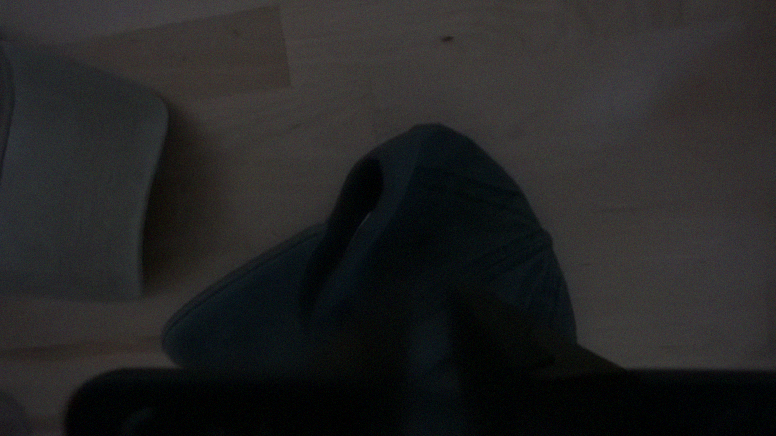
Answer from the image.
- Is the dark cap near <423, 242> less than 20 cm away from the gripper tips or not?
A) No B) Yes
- B)
